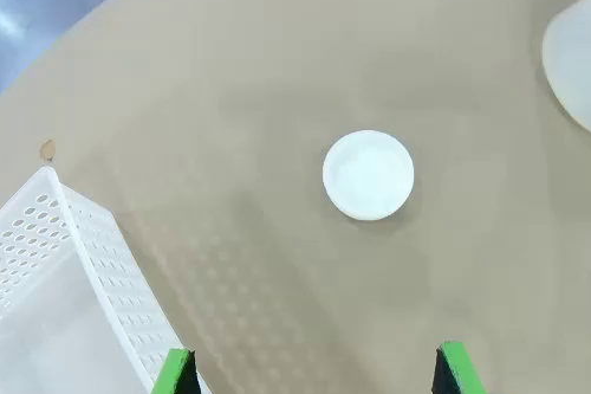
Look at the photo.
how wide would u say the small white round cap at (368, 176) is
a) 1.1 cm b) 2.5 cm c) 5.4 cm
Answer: c) 5.4 cm
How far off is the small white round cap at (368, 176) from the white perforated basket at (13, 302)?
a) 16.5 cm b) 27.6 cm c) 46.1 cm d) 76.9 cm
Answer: b) 27.6 cm
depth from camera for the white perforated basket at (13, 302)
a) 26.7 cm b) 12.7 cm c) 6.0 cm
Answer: a) 26.7 cm
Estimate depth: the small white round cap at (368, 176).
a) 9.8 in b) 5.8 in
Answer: a) 9.8 in
